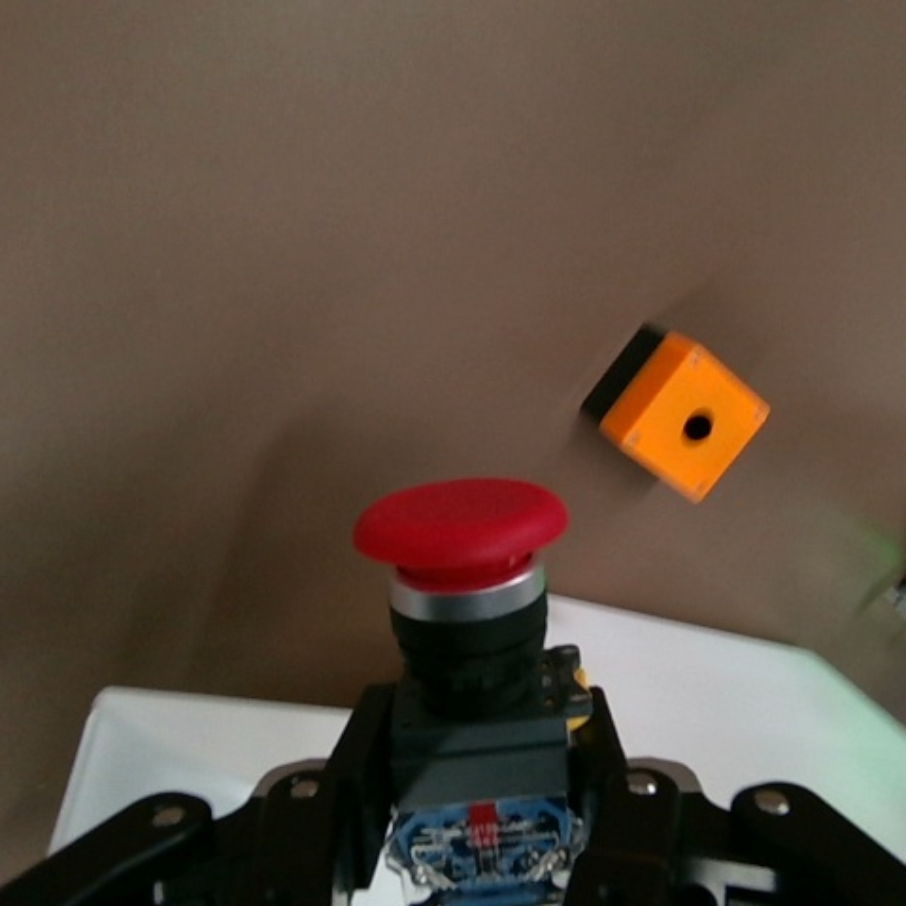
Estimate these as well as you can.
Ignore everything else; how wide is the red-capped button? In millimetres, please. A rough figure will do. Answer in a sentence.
The breadth of the red-capped button is about 37 millimetres.
